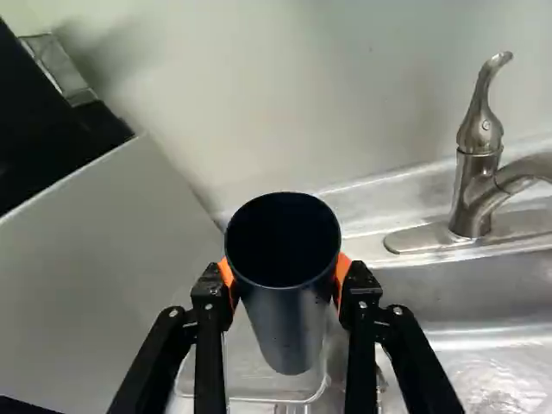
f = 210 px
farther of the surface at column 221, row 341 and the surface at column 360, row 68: The surface at column 360, row 68
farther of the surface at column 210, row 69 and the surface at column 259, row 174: The surface at column 259, row 174
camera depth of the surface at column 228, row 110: 38.7 cm
